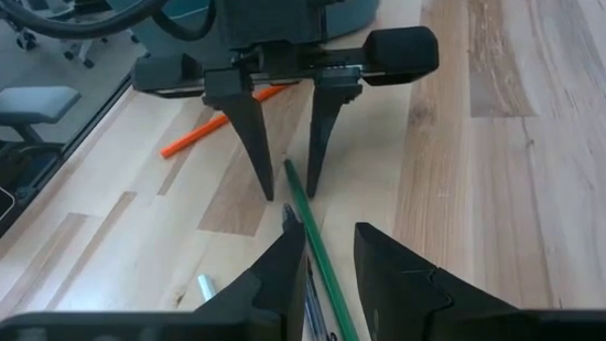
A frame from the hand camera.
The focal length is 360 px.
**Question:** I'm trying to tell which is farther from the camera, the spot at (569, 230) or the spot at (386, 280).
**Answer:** the spot at (569, 230)

